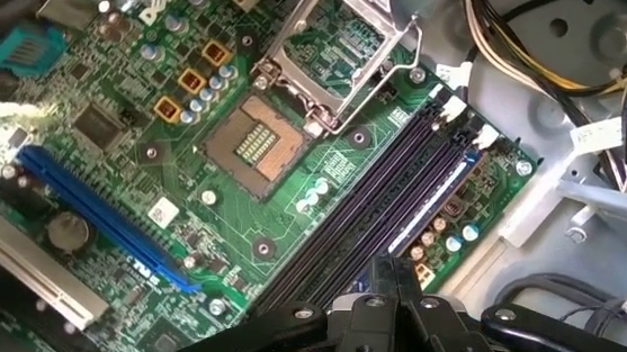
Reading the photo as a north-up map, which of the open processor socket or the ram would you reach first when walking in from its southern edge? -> The ram.
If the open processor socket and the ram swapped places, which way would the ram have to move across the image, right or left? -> Left.
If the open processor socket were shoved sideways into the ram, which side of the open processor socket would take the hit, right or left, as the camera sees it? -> Right.
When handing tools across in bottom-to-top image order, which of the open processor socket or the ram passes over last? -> The open processor socket.
